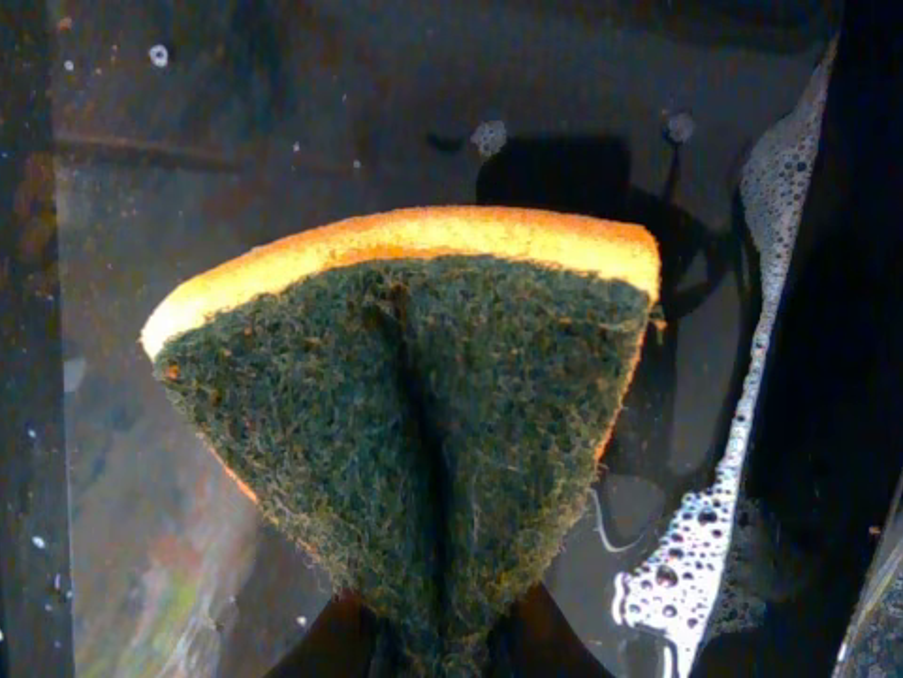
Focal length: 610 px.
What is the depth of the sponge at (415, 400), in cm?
7.5
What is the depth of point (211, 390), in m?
0.07
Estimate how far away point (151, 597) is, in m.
0.15
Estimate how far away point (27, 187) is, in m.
0.13
